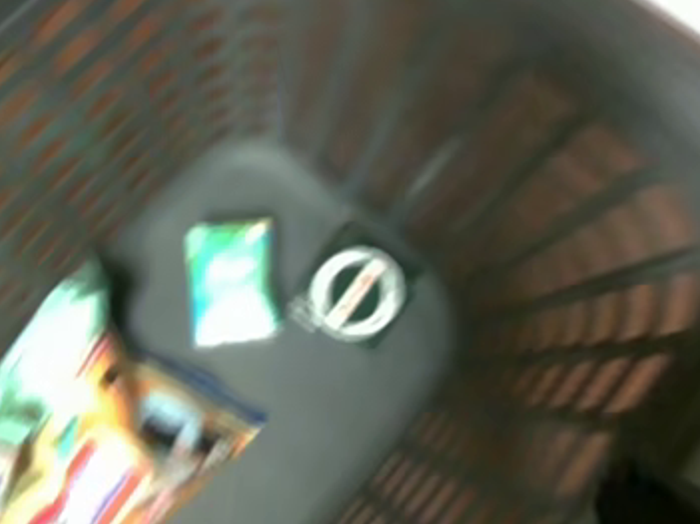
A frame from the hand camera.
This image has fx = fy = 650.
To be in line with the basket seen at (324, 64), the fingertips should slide 2.3 cm to the right.
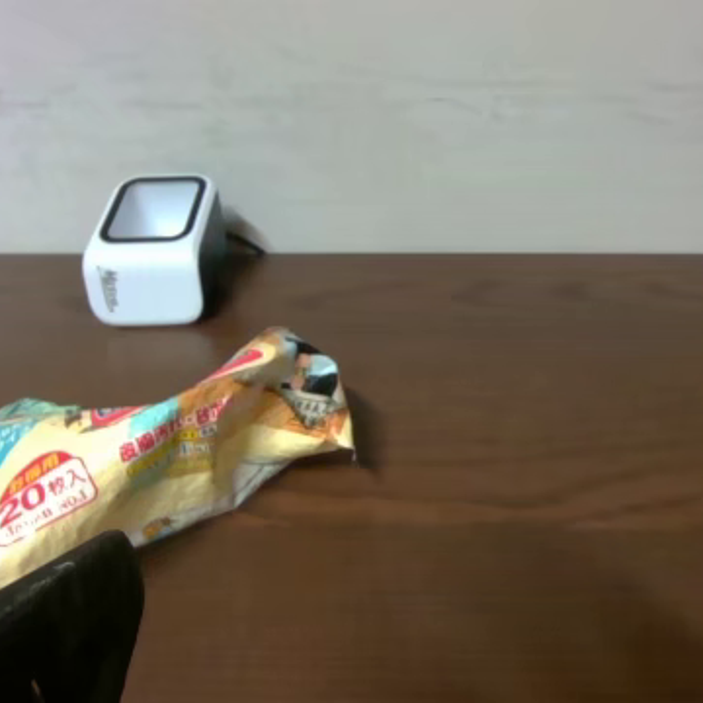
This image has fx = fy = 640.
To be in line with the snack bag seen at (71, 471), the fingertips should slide 15.2 cm to the left.
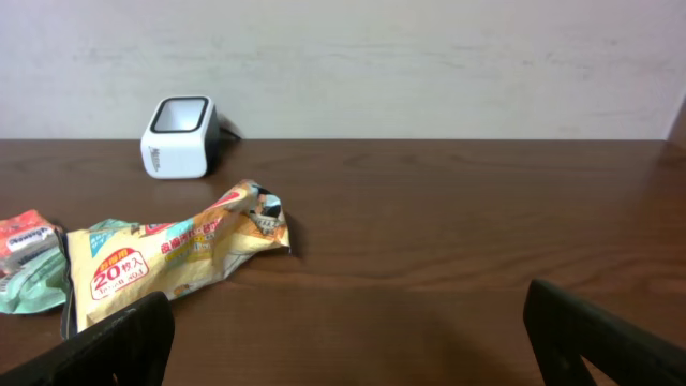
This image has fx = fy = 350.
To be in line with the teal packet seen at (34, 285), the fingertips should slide 25.8 cm to the left.
